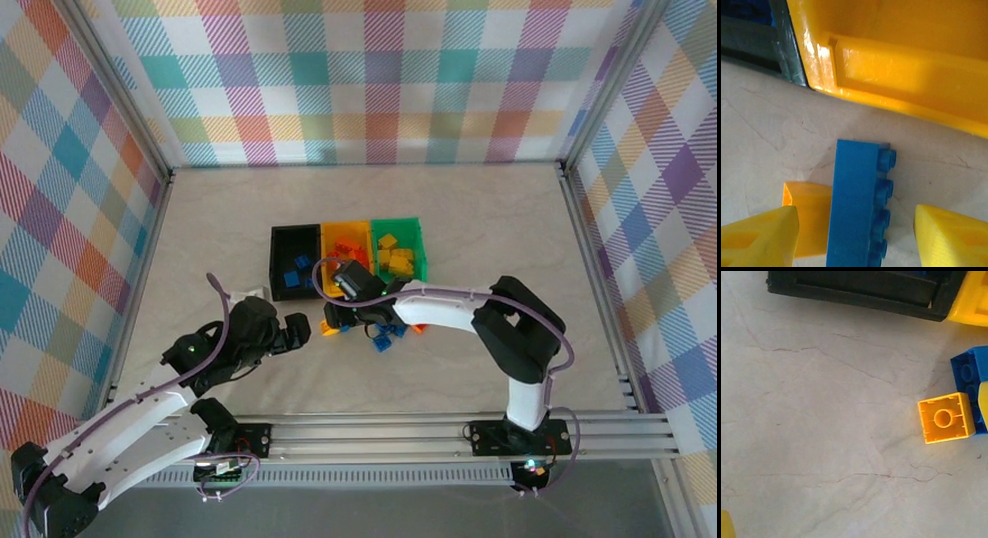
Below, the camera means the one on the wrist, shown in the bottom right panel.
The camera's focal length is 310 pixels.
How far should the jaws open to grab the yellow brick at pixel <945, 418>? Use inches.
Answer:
about 1.4 in
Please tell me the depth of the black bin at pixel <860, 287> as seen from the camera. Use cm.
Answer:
about 19.7 cm
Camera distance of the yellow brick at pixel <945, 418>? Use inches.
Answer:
about 8.8 in
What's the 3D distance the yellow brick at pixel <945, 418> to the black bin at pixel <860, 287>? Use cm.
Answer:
about 10.6 cm
